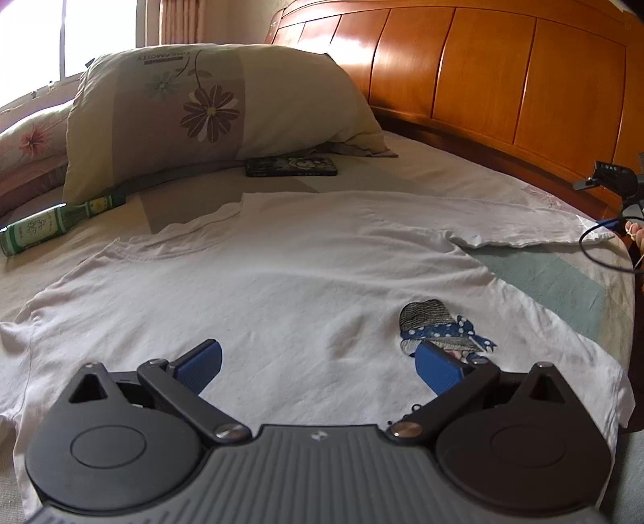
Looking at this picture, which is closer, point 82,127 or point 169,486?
point 169,486

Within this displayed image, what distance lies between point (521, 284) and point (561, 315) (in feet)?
0.195

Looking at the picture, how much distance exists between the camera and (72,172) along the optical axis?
1.199ft

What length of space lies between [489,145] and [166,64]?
0.746 meters

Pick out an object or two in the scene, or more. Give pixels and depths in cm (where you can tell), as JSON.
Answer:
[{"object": "dark phone case", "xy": [292, 166], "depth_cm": 50.6}, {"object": "flowered pillow", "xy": [209, 109], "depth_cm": 43.8}, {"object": "white T-shirt", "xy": [281, 282], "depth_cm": 25.7}, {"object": "green bottle", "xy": [52, 226]}, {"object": "wooden headboard", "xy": [483, 73], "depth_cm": 56.6}]

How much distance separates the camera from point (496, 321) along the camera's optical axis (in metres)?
0.231

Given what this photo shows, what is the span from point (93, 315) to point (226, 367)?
14.9 centimetres

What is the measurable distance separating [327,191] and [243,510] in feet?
1.427

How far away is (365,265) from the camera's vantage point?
284mm

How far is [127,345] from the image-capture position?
0.640 feet

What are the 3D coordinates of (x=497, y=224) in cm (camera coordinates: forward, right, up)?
(36.9, 25.4, 6.7)

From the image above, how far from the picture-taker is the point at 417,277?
276 mm

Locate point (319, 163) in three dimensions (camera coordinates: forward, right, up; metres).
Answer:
(0.528, 0.001, 0.199)

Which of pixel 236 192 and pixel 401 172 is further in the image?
pixel 401 172

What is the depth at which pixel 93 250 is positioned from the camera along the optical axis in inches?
11.82

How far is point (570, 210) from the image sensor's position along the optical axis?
463 millimetres

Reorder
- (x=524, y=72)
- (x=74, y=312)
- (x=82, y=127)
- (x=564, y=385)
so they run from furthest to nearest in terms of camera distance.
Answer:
(x=524, y=72)
(x=82, y=127)
(x=74, y=312)
(x=564, y=385)

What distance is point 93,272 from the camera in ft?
0.874
